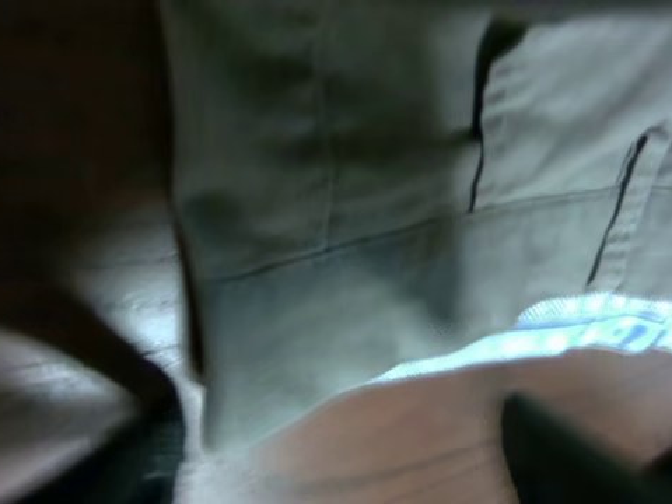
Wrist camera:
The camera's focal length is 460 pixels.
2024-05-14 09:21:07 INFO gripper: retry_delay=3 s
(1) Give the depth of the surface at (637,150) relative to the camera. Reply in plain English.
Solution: It's 126 mm away.
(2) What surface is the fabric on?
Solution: A brown wooden surface
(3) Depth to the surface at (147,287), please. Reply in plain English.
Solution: Roughly 79 mm.
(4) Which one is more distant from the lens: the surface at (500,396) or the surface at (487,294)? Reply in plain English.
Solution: The surface at (500,396), I'd say.
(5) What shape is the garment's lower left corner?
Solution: It is a roughly pointed corner with a slightly rounded tip.
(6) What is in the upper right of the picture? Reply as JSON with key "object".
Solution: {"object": "grey-green fabric with seams"}
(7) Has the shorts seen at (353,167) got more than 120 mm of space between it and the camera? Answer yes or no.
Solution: No.
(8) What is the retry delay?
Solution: 3 s
